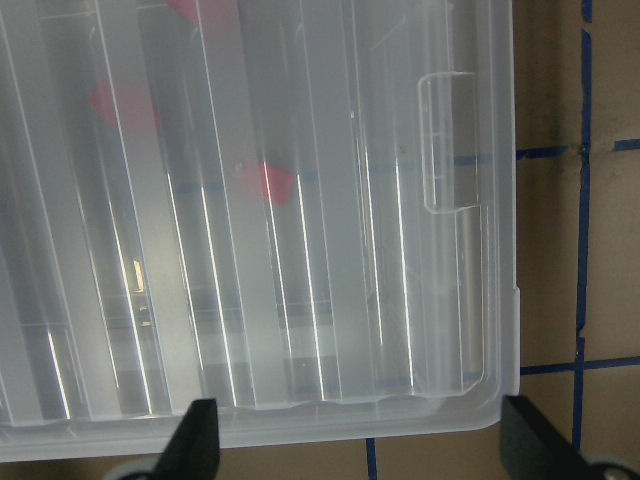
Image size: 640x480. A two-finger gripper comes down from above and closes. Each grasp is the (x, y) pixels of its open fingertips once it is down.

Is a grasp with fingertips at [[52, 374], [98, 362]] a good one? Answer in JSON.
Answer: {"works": true}

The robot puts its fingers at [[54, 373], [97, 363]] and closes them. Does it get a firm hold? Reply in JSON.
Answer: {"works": true}

